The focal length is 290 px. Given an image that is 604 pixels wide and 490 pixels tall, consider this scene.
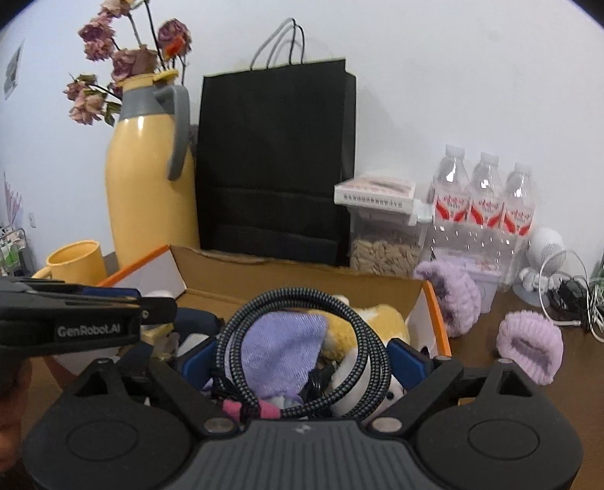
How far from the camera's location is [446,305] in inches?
11.12

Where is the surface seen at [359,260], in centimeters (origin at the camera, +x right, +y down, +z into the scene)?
(8.1, 2.2, 40.1)

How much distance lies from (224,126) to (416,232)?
336 millimetres

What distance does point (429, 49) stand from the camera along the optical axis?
368mm

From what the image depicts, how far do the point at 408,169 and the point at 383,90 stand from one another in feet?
0.476

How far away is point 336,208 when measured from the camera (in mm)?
395

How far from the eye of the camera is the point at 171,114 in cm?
33.9

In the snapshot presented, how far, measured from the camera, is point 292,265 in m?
0.315

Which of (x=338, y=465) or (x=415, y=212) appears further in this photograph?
(x=415, y=212)

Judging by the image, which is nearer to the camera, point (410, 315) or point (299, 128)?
point (410, 315)

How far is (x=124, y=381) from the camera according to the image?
70 millimetres

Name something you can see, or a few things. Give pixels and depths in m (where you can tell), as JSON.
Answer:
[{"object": "purple fuzzy bands", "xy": [528, 348]}, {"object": "coiled braided cable", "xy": [303, 341]}, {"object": "yellow plush toy", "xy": [380, 322], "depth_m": 0.233}, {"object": "purple cloth", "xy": [280, 350]}]

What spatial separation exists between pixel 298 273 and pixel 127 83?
35.5 centimetres

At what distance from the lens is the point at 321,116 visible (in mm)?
362

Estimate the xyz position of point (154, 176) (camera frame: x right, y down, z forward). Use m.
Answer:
(-0.188, -0.093, 0.326)

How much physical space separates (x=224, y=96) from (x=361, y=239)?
31.6 centimetres

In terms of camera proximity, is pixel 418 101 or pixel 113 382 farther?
pixel 418 101

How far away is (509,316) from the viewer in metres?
0.255
